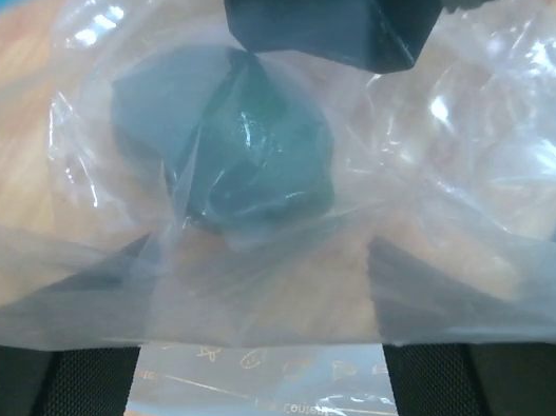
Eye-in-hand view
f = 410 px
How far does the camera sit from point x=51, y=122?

It's roughly 7.3 in from the lens.

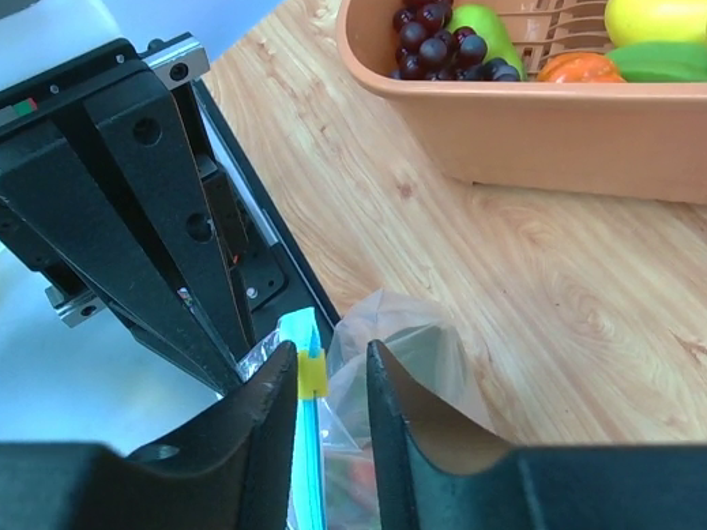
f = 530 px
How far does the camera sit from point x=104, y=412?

It's roughly 21.6 in from the lens.

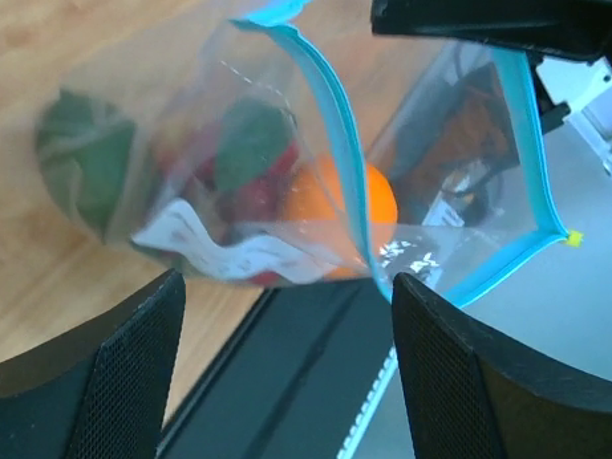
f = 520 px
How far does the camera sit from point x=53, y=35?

It's roughly 14.8 in from the lens.

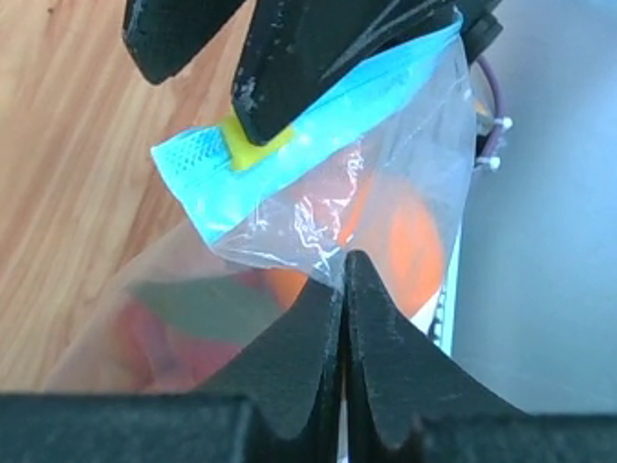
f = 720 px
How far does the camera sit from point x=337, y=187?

It's roughly 5.1 in from the lens.

